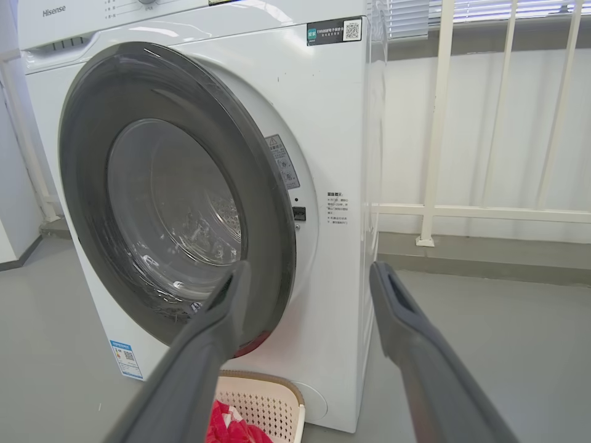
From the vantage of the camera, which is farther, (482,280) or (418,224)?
(418,224)

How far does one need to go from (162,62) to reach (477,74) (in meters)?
1.062

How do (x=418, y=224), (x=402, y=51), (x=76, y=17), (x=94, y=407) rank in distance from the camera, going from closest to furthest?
(x=76, y=17), (x=94, y=407), (x=402, y=51), (x=418, y=224)

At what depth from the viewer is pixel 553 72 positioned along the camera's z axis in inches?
37.63

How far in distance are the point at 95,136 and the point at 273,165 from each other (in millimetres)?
316

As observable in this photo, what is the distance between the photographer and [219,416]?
520mm

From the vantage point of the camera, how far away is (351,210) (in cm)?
41.6

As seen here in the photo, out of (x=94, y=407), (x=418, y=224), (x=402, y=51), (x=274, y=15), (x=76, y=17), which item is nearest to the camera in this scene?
(x=274, y=15)

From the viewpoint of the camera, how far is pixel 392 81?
107.2 centimetres

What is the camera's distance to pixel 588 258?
102.3cm

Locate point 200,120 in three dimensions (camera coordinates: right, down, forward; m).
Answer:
(-0.128, -0.135, 0.402)

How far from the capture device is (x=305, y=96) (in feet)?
1.267

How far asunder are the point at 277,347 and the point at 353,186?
1.058ft

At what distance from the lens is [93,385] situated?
2.453ft

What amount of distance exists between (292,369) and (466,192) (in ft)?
3.226

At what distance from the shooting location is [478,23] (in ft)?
3.093

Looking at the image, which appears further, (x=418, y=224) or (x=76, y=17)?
(x=418, y=224)

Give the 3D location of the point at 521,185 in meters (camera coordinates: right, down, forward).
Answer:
(0.834, -0.134, 1.098)

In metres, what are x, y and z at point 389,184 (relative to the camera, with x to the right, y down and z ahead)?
(0.372, -0.148, 1.198)

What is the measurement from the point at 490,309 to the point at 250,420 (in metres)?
0.763

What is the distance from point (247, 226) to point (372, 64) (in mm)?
278

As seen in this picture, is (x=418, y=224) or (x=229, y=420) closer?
(x=229, y=420)

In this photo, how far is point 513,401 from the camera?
0.620 meters
